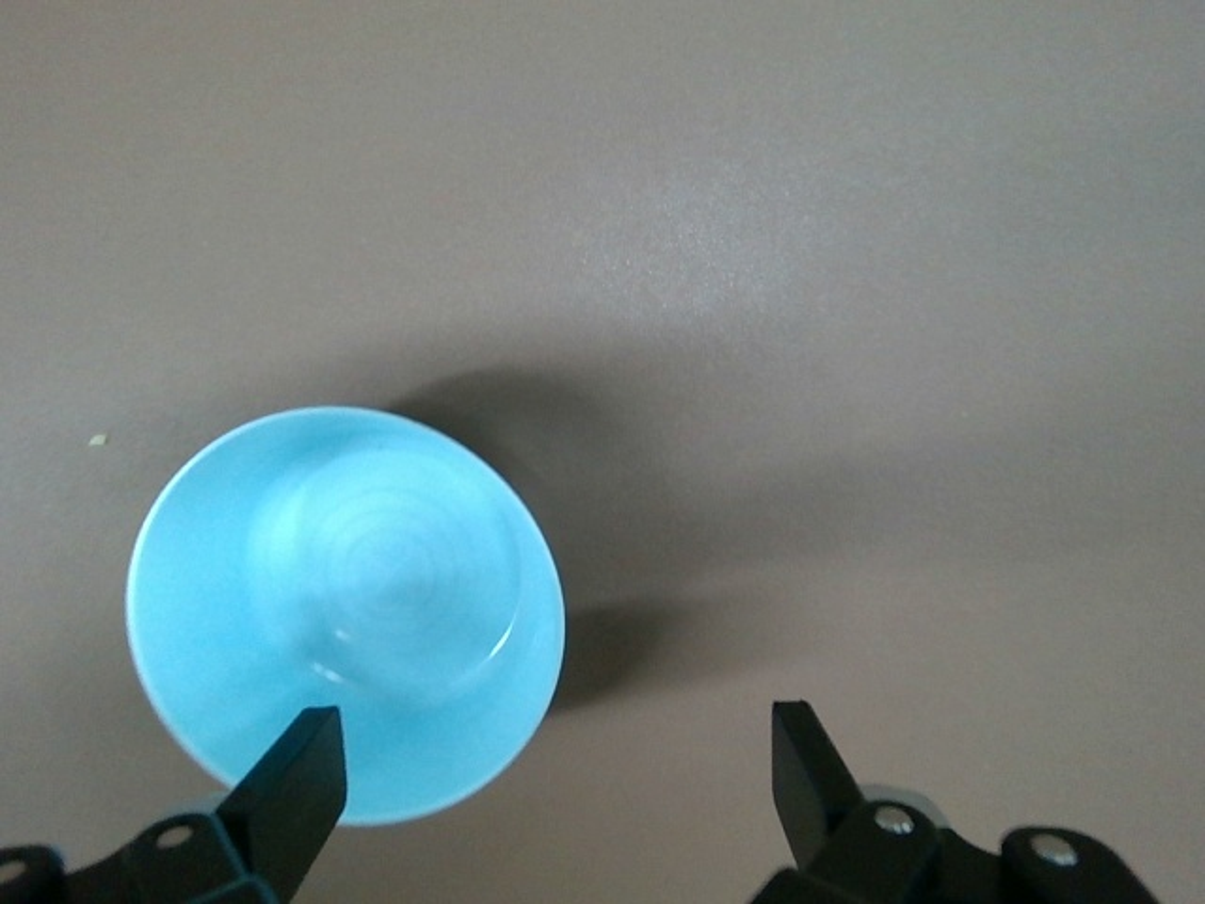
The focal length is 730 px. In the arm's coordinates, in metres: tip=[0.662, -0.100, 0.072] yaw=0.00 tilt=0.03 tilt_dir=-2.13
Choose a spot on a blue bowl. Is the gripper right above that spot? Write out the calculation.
Blue bowl: at (336, 556)
Where the gripper would land: (570, 641)
Gap right in the picture ~ -0.078 m
Gap up in the picture ~ 0.016 m
Picture right, in the arm's axes = (cos(yaw), sin(yaw)) = (cos(0.00), sin(0.00)) = (1.000, 0.000)
Picture up, in the arm's axes = (-sin(yaw), cos(yaw)) = (0.000, 1.000)
Move = gap right * picture right + gap up * picture up = -0.078 * (1.000, 0.000) + 0.016 * (0.000, 1.000) = (-0.078, 0.016) m
Target = tip + move = (0.662, -0.100) + (-0.078, 0.016) = (0.584, -0.084) m
Length of the move = sqrt((-0.078)**2 + 0.016**2) = 0.080 m
Lined up (within 0.02 m)? 0.080 >= 0.02, so no
